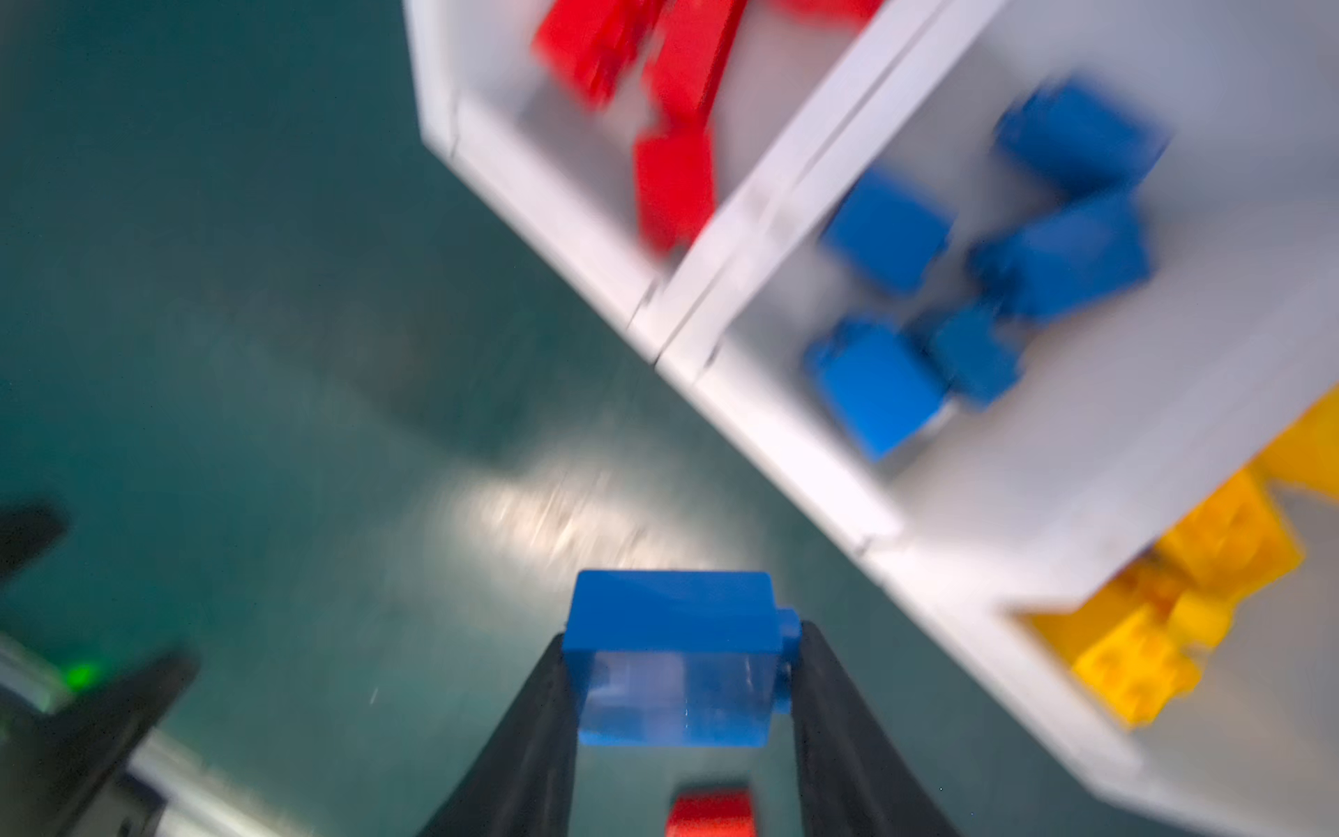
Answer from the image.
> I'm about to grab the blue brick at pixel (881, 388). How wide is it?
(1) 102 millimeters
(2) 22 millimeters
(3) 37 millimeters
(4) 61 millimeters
(3) 37 millimeters
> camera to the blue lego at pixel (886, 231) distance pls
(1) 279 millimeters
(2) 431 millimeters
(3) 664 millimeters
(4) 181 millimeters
(4) 181 millimeters
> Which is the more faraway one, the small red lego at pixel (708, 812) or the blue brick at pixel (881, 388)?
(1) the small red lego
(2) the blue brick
(1) the small red lego
